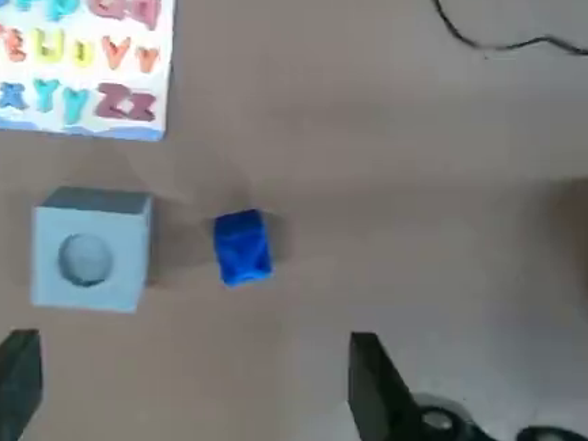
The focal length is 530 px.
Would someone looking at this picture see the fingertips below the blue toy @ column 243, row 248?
yes
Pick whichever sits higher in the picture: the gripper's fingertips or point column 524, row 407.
the gripper's fingertips
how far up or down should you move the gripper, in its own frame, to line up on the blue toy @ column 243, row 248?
down: 5.9 centimetres
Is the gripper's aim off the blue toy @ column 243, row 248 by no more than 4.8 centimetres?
no
